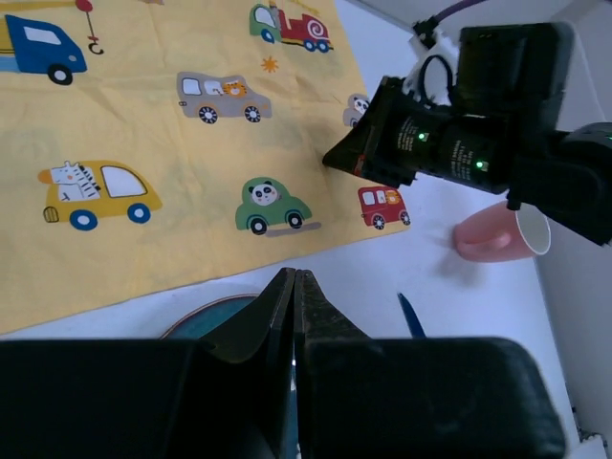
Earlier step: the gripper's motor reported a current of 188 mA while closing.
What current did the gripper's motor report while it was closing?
It reported a current of 188 mA.

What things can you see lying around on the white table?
Yellow printed cloth, pink cup, teal round dish, slim blue object

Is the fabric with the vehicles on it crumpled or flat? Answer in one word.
Flat

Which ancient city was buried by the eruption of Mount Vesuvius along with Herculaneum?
Pompeii

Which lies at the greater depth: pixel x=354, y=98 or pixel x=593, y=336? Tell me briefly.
Pixel x=593, y=336, it's more distant.

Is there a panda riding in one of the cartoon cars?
Yes, a panda is riding in the green car.

